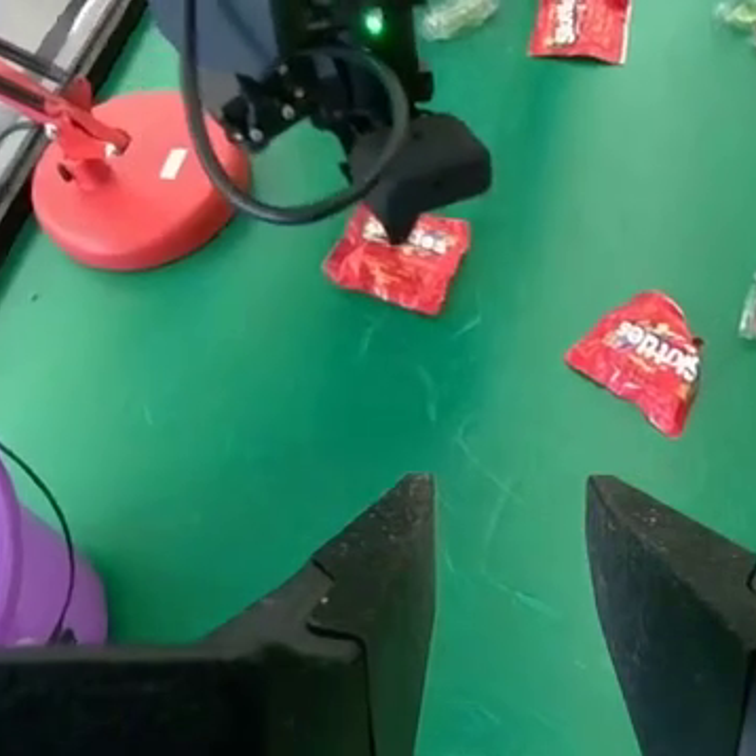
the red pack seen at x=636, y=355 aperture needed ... 0.069 m
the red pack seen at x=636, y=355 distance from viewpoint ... 0.397 m
